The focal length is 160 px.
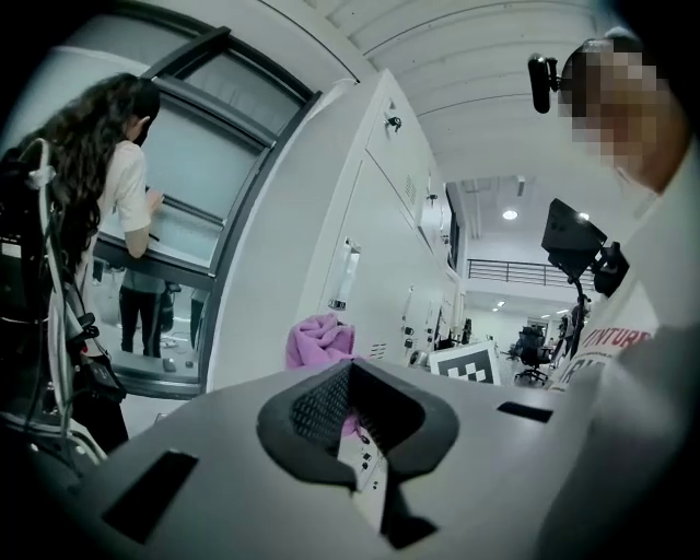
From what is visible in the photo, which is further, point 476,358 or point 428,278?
point 428,278

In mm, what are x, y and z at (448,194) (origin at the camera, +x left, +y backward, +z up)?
(-3142, -4514, 2755)

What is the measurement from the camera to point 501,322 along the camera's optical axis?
5.062m

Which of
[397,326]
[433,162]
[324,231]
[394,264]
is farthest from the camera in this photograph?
[433,162]

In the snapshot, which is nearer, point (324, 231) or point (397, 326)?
point (324, 231)

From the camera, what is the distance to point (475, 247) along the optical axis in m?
6.149

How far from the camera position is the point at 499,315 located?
5206mm

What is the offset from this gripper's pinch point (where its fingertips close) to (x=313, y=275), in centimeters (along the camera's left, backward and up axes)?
(5.6, -9.6, 5.9)

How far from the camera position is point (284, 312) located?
208 mm

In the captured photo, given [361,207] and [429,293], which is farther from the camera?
[429,293]

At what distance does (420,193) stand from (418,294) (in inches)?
13.61

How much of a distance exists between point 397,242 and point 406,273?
10.2 centimetres

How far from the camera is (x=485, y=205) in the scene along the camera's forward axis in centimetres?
460.1

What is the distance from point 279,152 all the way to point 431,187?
33.59 inches

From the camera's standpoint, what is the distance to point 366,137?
0.847ft

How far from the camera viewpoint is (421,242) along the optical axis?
52.5 cm

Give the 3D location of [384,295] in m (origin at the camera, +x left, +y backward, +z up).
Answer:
(-0.073, -0.356, -0.036)

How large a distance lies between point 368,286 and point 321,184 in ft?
0.640

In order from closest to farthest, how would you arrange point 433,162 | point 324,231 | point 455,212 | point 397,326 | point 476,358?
point 476,358, point 324,231, point 397,326, point 433,162, point 455,212

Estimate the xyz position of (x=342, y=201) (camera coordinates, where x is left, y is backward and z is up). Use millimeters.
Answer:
(13, -232, 116)

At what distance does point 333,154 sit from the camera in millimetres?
255

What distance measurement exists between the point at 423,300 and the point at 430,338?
288mm

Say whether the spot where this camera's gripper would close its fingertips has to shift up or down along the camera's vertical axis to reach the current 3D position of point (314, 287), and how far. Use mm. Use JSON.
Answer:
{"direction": "up", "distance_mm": 43}

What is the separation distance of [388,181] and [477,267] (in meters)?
7.768

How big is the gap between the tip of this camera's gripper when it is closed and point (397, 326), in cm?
35.4

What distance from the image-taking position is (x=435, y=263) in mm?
708

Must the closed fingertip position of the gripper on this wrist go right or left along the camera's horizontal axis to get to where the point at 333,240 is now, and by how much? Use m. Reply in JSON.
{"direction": "left", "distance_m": 0.034}
